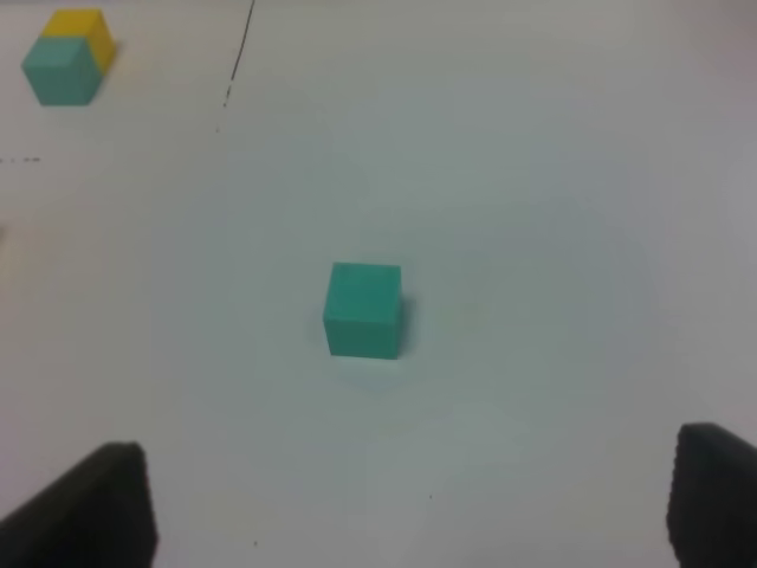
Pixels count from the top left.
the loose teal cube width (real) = 0.036 m.
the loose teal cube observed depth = 0.334 m.
